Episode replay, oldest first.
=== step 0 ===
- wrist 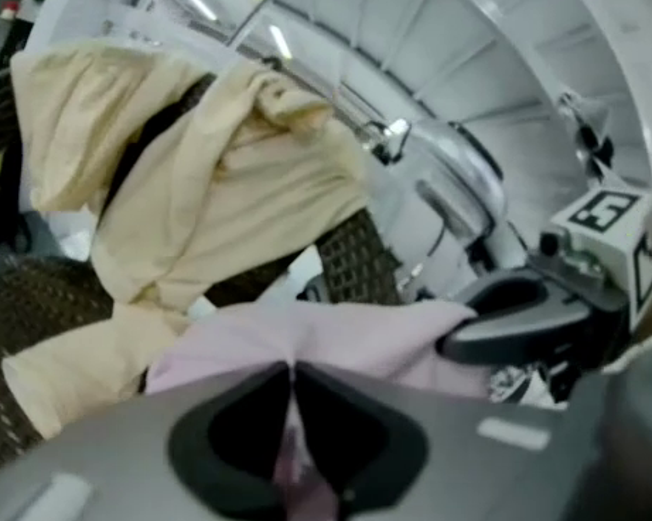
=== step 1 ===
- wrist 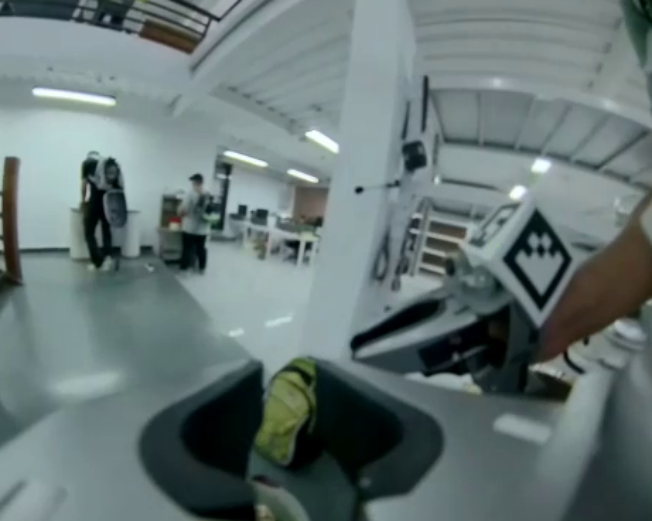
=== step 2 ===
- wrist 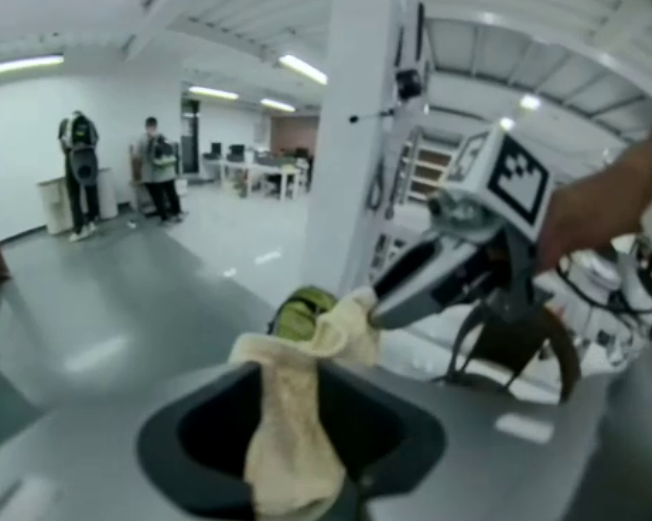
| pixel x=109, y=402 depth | 53.9cm |
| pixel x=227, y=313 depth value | 123.4cm |
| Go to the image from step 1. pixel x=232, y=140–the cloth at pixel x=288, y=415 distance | 526.6cm |
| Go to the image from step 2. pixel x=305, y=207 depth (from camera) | 467.2cm |
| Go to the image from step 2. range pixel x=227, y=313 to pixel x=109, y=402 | 81.5cm |
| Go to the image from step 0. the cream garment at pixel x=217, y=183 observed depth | 21.0cm |
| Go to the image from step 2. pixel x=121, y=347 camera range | 79.8cm |
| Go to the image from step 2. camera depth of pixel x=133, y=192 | 254.5cm |
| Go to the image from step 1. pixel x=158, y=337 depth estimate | 118.5cm |
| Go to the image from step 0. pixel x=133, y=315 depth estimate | 19.7cm |
